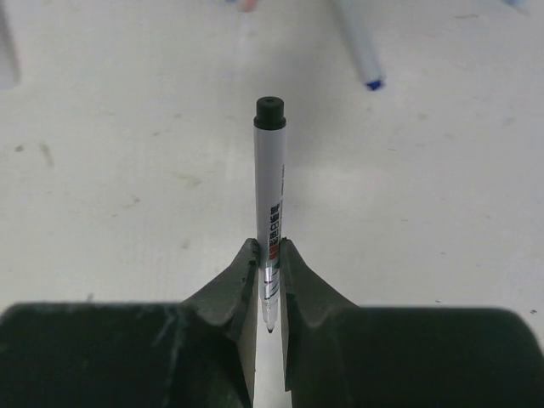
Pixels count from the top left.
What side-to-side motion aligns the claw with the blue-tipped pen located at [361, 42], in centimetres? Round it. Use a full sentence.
The lateral move that lines the hand up with the blue-tipped pen located at [361, 42] is 4cm right.
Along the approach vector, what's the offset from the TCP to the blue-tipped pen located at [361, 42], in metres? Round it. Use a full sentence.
To be level with the blue-tipped pen located at [361, 42], the gripper must still advance 0.07m.
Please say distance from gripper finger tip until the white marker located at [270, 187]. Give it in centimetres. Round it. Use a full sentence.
The white marker located at [270, 187] lies roughly 4cm from the fingertips.
